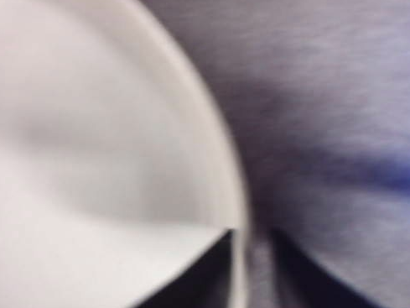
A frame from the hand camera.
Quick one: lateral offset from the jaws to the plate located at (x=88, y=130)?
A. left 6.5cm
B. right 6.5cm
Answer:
A
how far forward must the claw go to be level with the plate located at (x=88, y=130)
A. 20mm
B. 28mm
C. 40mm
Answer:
C
